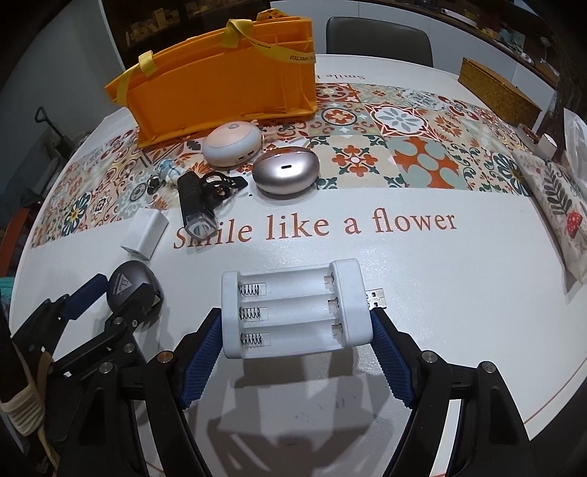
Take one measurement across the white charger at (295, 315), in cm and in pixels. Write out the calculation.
Actual span: about 4.6 cm
Endpoints: (290, 267), (299, 354)
Span in the image = sqrt((299 - 290)^2 + (354 - 267)^2) = 87 px
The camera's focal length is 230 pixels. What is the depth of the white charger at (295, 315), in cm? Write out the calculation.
Depth = focal length * actual span / span in the image = 230 * 4.6 / 87 = 12.2 cm
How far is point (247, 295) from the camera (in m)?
0.116
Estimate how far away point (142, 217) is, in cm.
18.8
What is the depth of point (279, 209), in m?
0.203
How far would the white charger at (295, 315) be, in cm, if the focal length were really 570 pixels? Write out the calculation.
Depth = focal length * actual span / span in the image = 570 * 4.6 / 87 = 30.1 cm
